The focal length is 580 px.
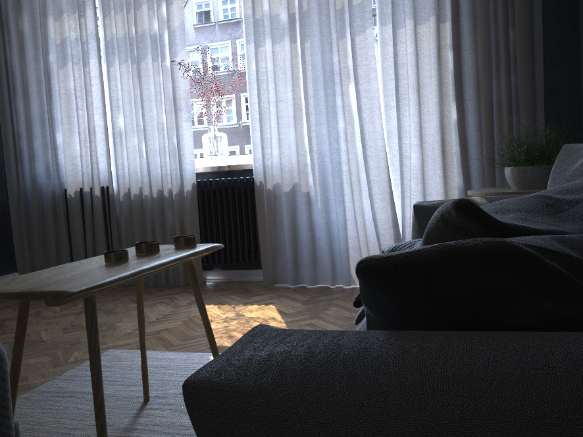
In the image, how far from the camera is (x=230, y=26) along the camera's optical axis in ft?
14.1

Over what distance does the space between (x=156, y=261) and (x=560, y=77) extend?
9.56ft

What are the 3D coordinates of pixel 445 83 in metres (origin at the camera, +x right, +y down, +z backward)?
(0.92, -0.81, -3.47)

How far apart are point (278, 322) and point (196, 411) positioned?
2.50 m

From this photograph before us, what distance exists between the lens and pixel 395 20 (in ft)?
11.5

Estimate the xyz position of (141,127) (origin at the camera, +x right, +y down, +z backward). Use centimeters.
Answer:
(-106, -64, -412)

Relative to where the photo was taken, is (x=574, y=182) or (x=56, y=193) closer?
(x=574, y=182)

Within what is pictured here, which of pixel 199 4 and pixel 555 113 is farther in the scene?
pixel 199 4

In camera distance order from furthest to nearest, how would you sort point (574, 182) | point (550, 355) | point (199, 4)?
point (199, 4), point (574, 182), point (550, 355)

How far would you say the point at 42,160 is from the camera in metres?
4.42

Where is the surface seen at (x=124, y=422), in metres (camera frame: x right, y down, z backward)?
(-0.53, 0.65, -1.86)

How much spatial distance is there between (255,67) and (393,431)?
11.7 ft

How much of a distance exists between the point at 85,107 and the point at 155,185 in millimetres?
841

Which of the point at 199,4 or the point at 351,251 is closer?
the point at 351,251

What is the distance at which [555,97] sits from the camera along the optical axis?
3.50 metres

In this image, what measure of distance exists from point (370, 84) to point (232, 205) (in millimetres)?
1237

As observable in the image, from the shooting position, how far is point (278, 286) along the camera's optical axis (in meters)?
3.92

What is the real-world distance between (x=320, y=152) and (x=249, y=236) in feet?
2.62

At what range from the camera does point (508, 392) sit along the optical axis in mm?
460

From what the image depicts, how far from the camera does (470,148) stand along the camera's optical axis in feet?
11.4

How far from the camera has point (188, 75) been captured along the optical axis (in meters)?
3.90

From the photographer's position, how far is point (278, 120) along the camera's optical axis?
3.80 meters

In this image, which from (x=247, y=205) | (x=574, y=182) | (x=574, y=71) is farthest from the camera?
(x=247, y=205)
